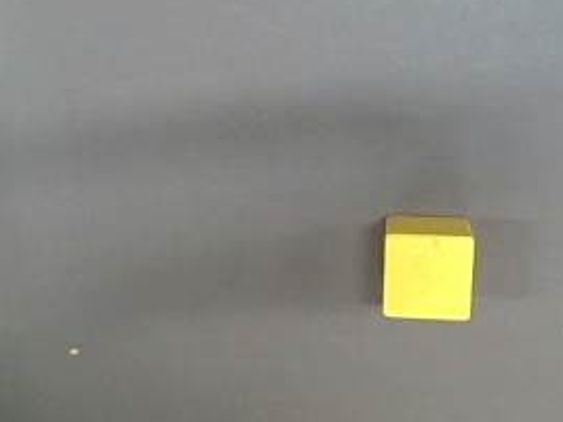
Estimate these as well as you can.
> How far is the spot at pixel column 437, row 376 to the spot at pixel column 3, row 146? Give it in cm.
30.7 centimeters
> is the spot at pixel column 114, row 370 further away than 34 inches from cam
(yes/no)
no
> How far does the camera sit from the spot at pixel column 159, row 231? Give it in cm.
52.3 centimeters
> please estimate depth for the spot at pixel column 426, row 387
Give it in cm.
51.9 centimeters
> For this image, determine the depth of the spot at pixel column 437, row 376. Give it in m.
0.516 meters
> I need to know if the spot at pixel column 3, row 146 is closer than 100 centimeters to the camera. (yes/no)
yes
